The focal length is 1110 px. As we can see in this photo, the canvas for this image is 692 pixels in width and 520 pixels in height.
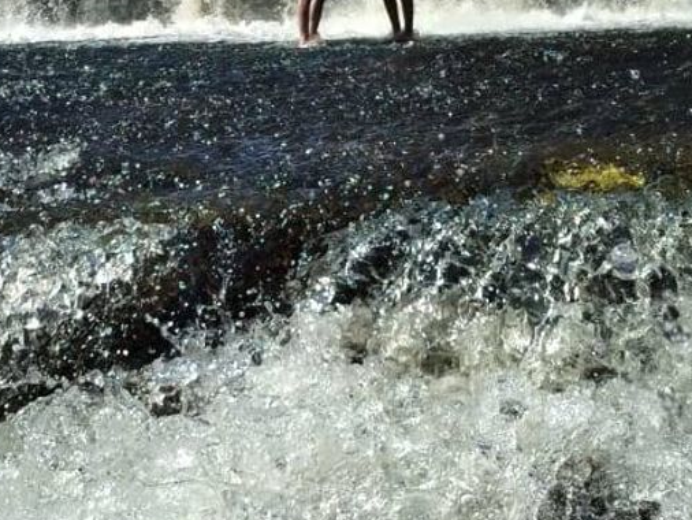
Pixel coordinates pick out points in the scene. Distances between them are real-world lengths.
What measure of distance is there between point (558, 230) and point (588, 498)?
3.19 ft

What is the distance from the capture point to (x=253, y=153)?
4.39m

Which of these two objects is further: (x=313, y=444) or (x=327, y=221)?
(x=327, y=221)

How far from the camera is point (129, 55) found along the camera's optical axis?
8.58 metres

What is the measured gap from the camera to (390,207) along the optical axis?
12.3 feet

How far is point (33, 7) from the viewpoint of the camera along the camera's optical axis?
13.9 meters

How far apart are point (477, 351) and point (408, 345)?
0.69 ft

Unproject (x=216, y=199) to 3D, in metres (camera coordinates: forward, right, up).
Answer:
(3.84, -0.45, 0.21)

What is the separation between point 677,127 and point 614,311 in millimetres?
1335

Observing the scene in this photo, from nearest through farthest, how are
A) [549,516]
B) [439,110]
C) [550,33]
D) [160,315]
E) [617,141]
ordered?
1. [549,516]
2. [160,315]
3. [617,141]
4. [439,110]
5. [550,33]

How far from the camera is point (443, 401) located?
3.20 metres

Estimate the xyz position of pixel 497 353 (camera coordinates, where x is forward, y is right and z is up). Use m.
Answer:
(3.39, 0.45, -0.28)

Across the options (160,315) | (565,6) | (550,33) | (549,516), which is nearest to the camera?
(549,516)

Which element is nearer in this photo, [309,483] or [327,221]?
[309,483]

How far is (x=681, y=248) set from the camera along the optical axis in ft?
11.6

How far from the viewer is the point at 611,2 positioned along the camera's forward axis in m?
11.8

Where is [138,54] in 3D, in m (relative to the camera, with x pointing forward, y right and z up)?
(8.69, -1.65, 1.64)

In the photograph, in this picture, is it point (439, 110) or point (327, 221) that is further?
point (439, 110)

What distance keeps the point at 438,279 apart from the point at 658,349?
68cm

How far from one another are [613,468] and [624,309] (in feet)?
1.96

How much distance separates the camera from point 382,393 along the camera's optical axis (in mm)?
3211

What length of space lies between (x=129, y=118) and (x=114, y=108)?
0.36 meters

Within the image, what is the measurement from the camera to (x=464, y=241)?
11.8 ft
